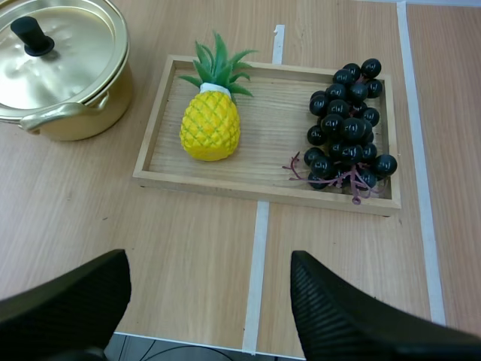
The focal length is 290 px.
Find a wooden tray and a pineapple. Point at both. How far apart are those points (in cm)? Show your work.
Wooden tray: at (276, 118), depth: about 33.1 cm
Pineapple: at (211, 127), depth: about 26.3 cm
Offset across the image: about 7.0 cm
Depth offset = 33.1 - 26.3 = 6.8 cm
Total distance = sqrt(offset across the image^2 + depth offset^2) = sqrt(7.0^2 + 6.8^2) = 9.8 cm
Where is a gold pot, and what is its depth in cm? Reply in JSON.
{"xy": [65, 75], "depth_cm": 27.7}
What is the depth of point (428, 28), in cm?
38.6
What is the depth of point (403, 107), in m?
0.343
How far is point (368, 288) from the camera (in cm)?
27.2
